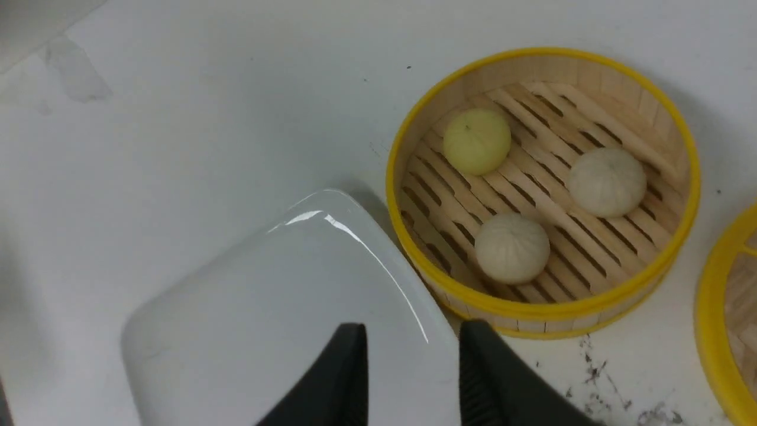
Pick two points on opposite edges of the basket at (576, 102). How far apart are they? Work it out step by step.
Physical size ≈ 22.9 cm
Edge pixels: (419, 273), (673, 104)
Size in pixels = √((673 − 419)² + (273 − 104)²) = 305 px
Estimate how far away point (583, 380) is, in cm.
38.9
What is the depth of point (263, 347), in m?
0.46
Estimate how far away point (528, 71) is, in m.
0.47
